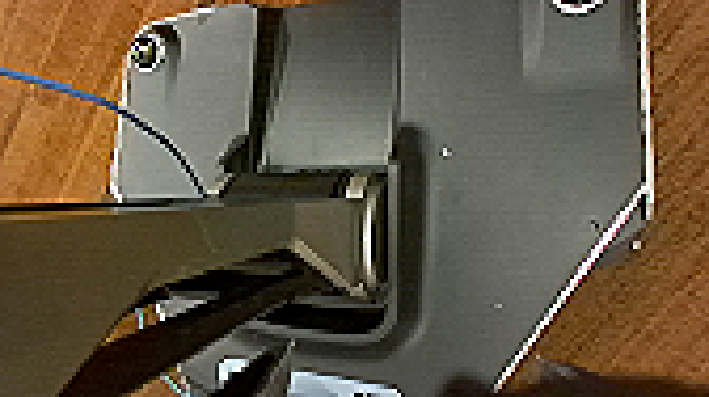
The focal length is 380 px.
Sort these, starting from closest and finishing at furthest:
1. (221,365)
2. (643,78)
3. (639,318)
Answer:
1. (643,78)
2. (221,365)
3. (639,318)

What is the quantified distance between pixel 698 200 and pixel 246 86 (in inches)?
25.00

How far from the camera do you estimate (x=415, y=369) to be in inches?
14.58

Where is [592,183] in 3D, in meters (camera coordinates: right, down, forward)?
(0.216, -0.013, 0.344)

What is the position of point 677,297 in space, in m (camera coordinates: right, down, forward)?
(0.455, 0.140, 0.535)

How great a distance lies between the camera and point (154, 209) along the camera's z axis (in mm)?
151

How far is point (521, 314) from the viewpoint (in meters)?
0.348

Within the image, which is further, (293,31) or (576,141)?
(293,31)

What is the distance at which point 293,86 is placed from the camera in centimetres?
51.3

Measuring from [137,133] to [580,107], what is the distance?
0.557 meters

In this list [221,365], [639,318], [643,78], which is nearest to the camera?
[643,78]

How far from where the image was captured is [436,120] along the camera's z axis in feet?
1.275

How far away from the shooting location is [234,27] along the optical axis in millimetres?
509

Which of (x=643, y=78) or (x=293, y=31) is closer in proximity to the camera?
(x=643, y=78)

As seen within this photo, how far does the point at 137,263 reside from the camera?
0.141 metres

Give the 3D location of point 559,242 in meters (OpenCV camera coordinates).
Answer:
(0.186, 0.040, 0.345)

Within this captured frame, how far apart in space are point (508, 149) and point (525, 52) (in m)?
0.098

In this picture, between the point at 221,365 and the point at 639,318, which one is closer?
the point at 221,365

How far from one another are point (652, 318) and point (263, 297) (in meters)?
0.591

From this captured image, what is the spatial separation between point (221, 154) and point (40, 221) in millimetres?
414

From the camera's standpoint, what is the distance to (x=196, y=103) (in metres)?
0.528

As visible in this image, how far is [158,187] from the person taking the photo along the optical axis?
54.6 cm

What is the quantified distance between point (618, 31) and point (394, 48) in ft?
0.708
